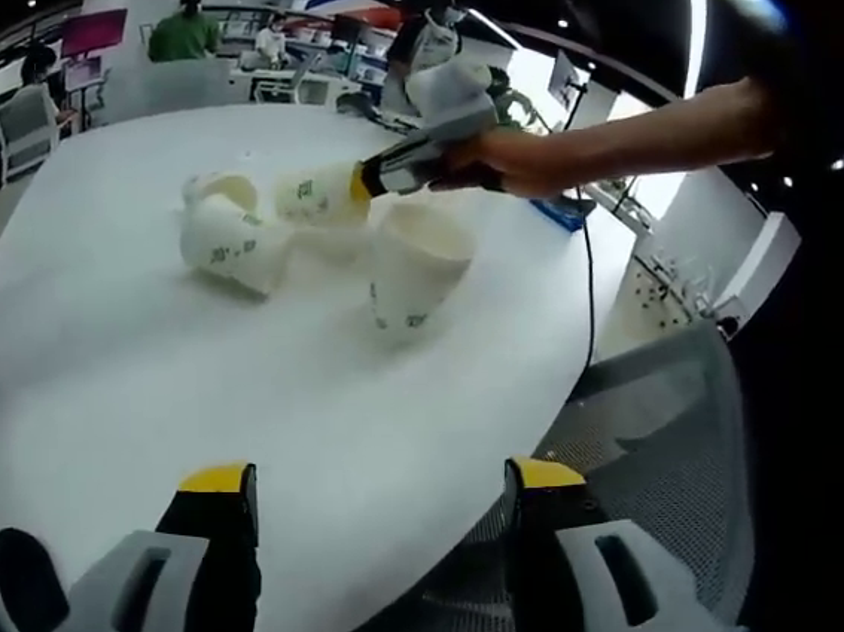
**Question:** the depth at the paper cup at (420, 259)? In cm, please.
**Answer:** 19.6 cm

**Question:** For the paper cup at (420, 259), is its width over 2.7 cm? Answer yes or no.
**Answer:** Yes

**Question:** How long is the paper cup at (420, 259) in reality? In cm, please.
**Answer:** 10.9 cm

